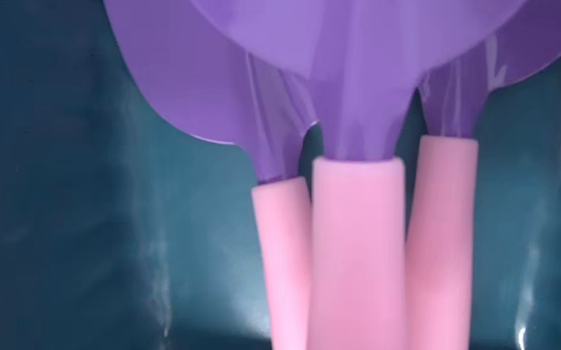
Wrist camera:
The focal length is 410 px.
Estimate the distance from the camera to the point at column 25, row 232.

9.7 centimeters.

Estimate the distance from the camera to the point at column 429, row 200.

11.0 centimeters.

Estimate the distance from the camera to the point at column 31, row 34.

9.7 centimeters.

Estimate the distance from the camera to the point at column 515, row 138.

12.1 centimeters.

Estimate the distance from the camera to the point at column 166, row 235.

13.8 centimeters.

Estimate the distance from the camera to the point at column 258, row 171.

11.7 centimeters.

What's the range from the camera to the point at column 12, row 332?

9.4 centimeters.

